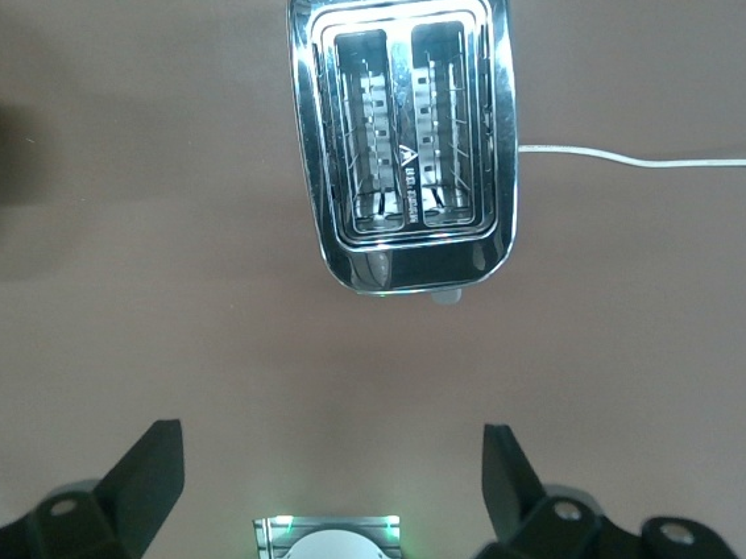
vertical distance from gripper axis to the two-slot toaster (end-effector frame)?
Up: 5.2 inches
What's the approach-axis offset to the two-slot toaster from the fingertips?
8.9 inches
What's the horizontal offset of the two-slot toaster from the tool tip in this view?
Right: 1.5 inches
